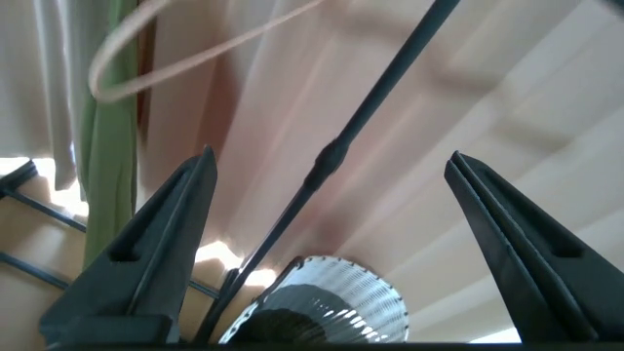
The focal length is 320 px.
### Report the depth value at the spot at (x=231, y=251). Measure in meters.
1.141 m.

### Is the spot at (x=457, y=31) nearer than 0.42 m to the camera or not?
Nope.

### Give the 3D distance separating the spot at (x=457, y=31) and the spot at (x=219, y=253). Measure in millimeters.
953 mm.

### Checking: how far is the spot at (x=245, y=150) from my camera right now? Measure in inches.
31.3 in.

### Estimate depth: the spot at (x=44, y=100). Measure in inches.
29.1 in.

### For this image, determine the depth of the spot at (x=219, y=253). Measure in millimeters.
1107 mm.

